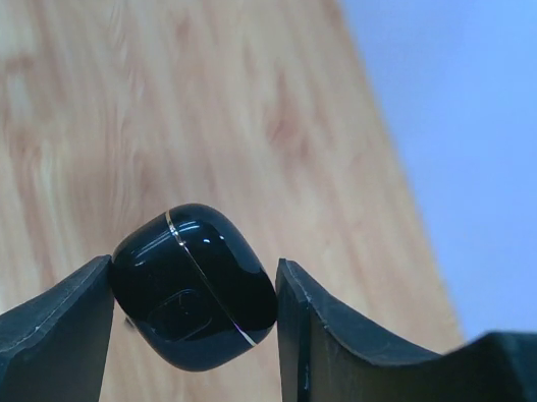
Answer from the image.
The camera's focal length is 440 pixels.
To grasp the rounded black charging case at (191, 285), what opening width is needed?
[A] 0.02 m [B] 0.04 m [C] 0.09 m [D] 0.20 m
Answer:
[B]
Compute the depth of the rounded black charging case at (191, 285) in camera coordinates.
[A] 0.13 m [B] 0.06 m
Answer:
[A]
